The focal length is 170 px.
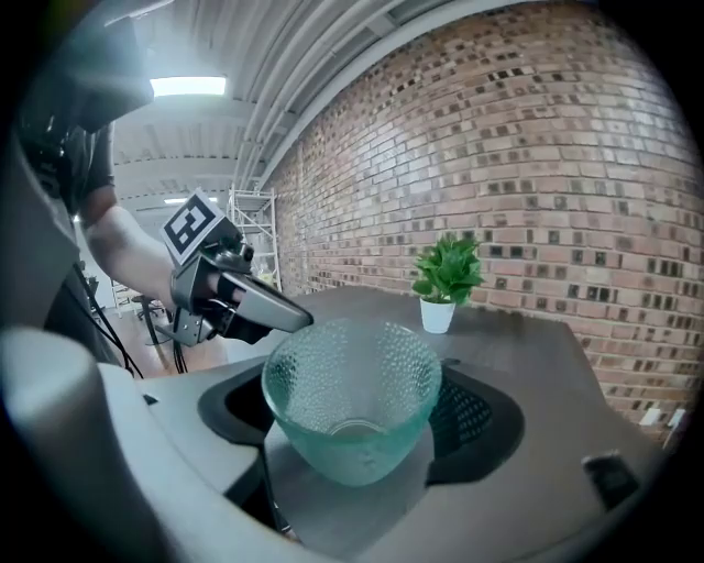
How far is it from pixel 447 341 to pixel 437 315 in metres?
0.079

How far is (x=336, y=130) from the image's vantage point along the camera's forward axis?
41.44 inches

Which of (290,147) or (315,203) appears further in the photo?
(290,147)

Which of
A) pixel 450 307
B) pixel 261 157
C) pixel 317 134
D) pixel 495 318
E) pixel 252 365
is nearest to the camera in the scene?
pixel 252 365

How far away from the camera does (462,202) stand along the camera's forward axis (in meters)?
0.578

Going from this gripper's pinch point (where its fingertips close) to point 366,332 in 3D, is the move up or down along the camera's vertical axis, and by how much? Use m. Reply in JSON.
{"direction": "up", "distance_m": 0.021}

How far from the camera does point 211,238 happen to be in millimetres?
134

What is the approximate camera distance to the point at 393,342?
8.6 cm

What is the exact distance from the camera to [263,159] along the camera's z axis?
2574 millimetres

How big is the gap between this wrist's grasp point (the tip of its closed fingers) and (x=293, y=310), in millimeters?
79

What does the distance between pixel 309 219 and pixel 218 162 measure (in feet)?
8.913

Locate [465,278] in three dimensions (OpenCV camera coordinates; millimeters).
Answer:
(289, 5, 374)

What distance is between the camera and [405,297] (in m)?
0.823

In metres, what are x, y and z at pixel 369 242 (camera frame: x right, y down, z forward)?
(0.103, -0.210, 1.000)

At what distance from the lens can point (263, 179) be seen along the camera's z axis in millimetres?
2640

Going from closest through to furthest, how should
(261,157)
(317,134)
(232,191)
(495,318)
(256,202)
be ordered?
(495,318), (317,134), (232,191), (256,202), (261,157)

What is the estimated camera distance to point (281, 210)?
2.068 metres

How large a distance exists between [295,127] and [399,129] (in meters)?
1.598

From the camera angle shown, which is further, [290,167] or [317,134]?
[290,167]

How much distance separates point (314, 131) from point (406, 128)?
42.48 inches

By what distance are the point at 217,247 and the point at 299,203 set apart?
1.694m

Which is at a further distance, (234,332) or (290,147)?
(290,147)

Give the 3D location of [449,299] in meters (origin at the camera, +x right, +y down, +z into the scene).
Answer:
(0.274, 0.065, 0.428)

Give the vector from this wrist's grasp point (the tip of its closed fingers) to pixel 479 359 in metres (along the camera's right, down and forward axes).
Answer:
(0.302, 0.139, 0.202)

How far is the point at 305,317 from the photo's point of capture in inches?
6.71

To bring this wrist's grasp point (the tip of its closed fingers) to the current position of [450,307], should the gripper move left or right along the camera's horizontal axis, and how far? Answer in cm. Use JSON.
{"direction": "right", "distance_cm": 28.1}

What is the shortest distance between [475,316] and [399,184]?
0.707 meters
